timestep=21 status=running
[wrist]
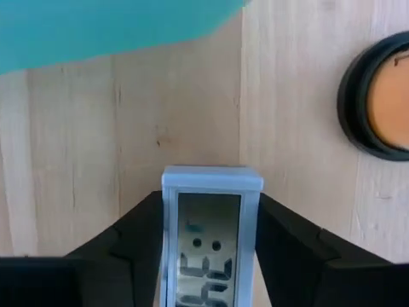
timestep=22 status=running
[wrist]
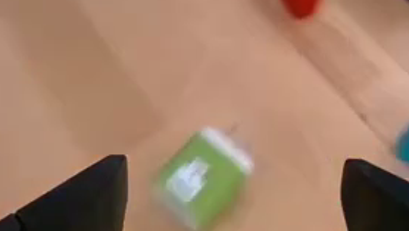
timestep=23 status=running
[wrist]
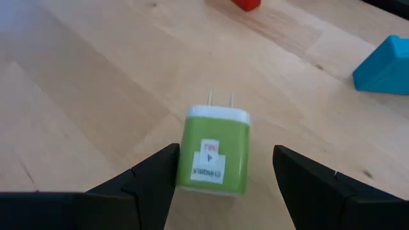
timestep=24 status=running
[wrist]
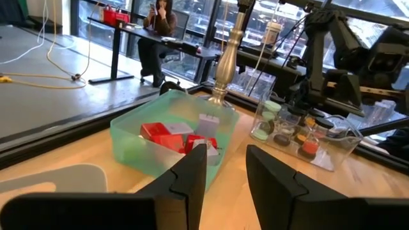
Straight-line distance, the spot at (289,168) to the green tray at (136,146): 0.277 m.
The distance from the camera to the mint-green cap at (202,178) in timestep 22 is 0.217 m.
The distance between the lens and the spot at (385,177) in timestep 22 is 0.095 m.
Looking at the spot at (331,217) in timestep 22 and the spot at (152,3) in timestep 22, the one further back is the spot at (152,3) in timestep 22.
